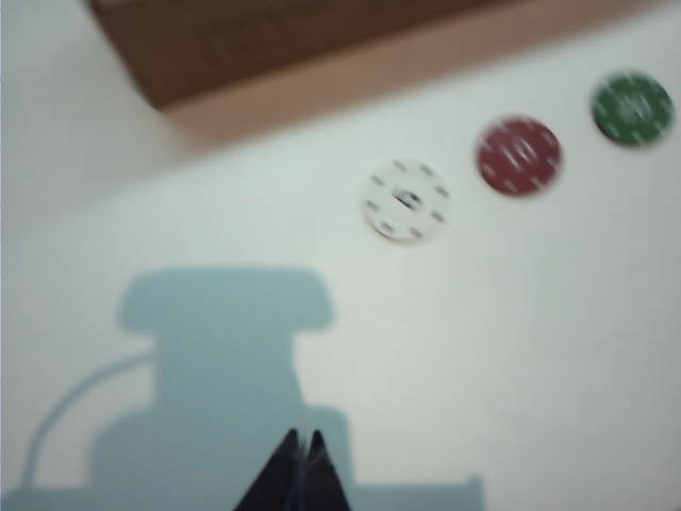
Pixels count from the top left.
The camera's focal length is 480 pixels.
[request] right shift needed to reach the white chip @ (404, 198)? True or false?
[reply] True
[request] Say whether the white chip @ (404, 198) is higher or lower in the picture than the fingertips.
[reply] Higher
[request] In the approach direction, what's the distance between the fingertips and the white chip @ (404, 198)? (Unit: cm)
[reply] 14.0 centimetres
